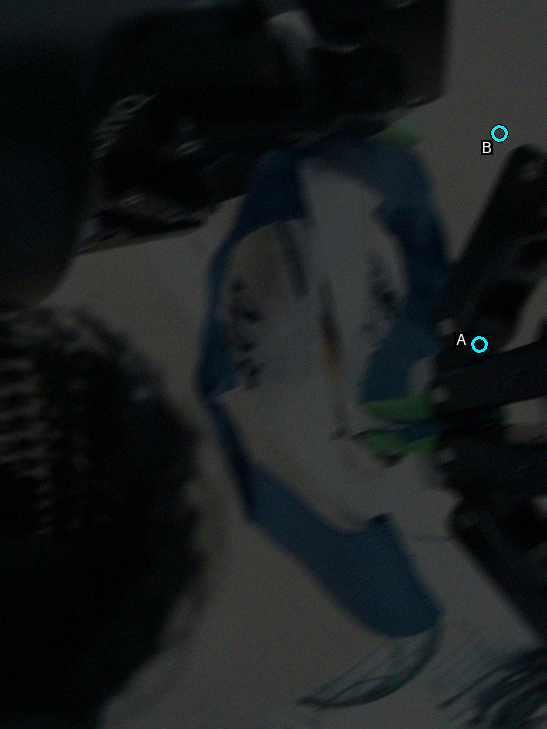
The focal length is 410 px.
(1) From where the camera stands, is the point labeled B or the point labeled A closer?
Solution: point labeled A
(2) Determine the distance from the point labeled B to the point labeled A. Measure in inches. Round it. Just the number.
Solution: 16
